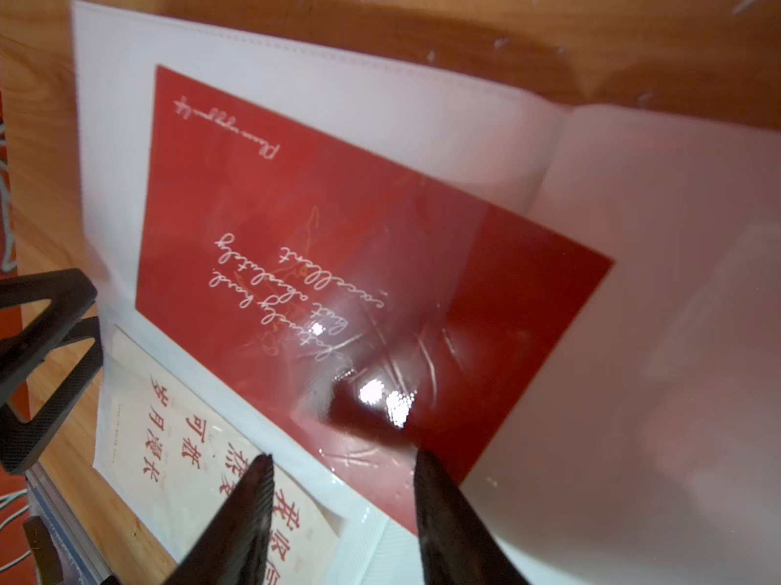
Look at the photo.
(1) Sanity check: how long is the red card at [377, 303] really?
A. 0.155 m
B. 0.305 m
Solution: A.
(2) What depth does the camera see the red card at [377, 303] at?
A. 0.100 m
B. 0.032 m
C. 0.057 m
D. 0.018 m
Solution: A.
